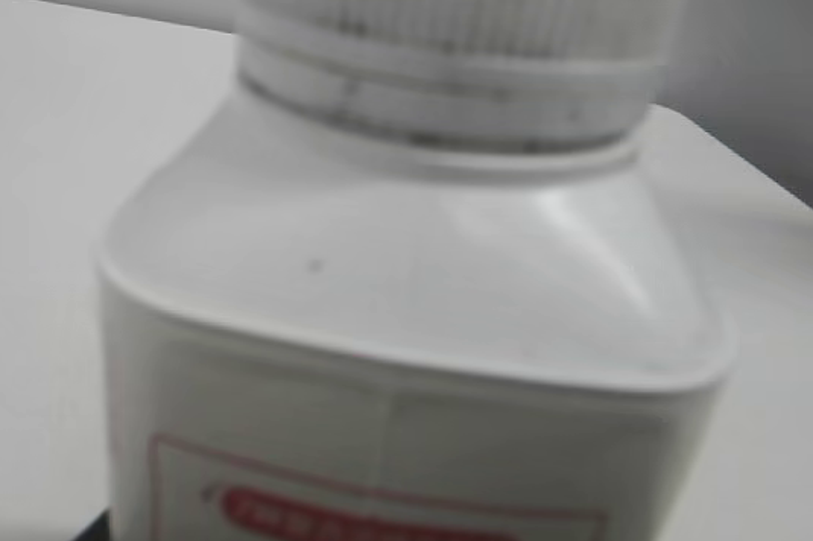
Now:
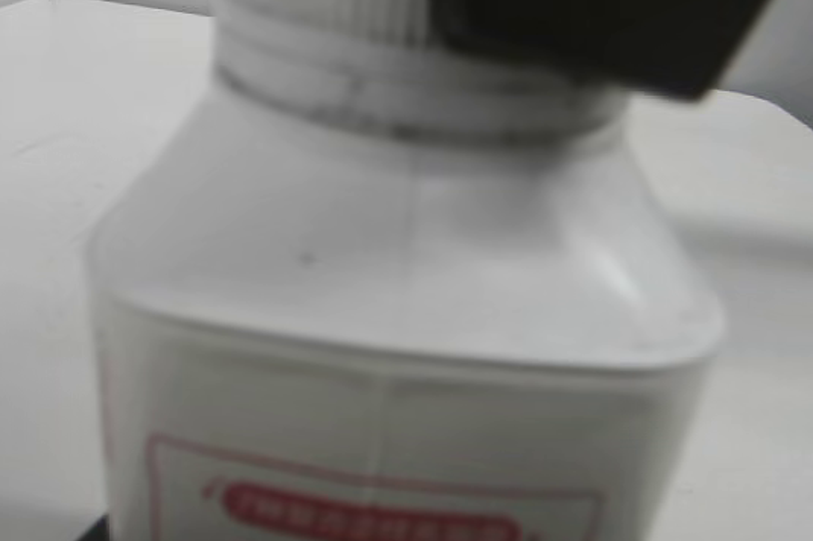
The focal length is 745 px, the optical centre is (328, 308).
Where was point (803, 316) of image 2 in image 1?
[756, 347]
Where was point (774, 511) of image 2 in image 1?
out of view
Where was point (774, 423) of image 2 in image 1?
[757, 479]
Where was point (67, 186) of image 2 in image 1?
out of view
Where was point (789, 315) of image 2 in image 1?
[743, 346]
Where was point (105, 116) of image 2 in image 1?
out of view
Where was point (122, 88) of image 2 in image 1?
out of view
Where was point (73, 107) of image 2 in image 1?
out of view
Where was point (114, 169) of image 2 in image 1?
out of view
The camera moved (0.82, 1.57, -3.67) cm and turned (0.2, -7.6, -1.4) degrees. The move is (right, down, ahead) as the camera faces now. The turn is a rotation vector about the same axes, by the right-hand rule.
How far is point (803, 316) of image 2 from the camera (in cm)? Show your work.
In image 1: (756, 347)
Lens distortion: small
Without the rotation = (756, 347) rotated by (-0.2, 7.6, 1.4) degrees = (898, 366)
Disparity in x = 898 - 803 = 95 px
Pixels from centre = 898 - 328 = 570 px
Depth = (focal length * move right - pixels from centre * move ahead) / disparity = (745 * 0.82 - 570 * (-3.67)) / 95 = (610.9 - (-2091.9)) / 95 = 2702.8 / 95 = 28.5 cm
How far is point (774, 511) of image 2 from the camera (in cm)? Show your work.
In image 1: out of view, so can't triangulate
Depth by eye ~ 18.8 cm
